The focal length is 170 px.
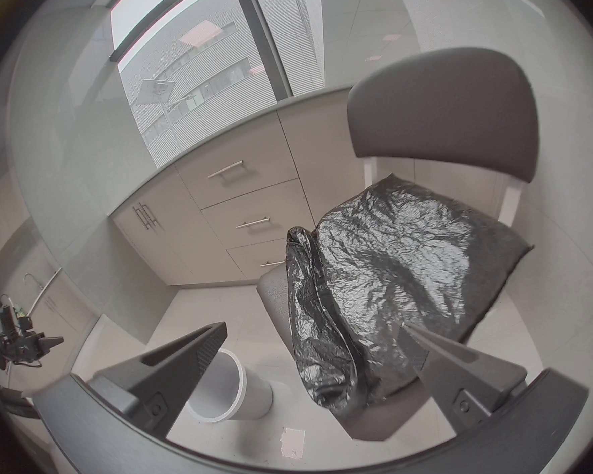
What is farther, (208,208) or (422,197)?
(208,208)

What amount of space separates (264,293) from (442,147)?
0.428 m

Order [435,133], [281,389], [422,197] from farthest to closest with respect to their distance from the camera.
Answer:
[281,389]
[422,197]
[435,133]

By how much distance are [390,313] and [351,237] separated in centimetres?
14.5

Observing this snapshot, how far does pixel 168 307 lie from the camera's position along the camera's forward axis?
1.087 metres

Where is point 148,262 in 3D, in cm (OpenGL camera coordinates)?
(-102.9, -17.2, -98.7)

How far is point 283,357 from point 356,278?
60.8cm

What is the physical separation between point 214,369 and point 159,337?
738 millimetres

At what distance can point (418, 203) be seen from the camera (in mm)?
280

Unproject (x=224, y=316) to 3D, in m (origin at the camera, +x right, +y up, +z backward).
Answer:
(-0.409, -0.446, -0.891)

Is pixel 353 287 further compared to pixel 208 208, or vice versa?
pixel 208 208

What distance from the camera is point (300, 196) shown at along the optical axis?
585mm

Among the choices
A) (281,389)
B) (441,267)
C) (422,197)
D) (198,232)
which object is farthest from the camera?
(198,232)

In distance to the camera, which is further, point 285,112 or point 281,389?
point 281,389

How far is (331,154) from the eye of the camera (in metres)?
0.486

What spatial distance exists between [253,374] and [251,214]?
576mm

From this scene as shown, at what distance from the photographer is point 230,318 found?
869 millimetres

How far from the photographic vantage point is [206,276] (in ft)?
3.155

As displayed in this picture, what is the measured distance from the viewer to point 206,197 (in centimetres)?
63.7

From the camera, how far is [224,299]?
1.001 meters

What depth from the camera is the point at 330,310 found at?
8.34 inches

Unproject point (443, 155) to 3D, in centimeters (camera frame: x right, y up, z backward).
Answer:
(25.2, 14.2, -22.3)

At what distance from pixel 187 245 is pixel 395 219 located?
36.29 inches
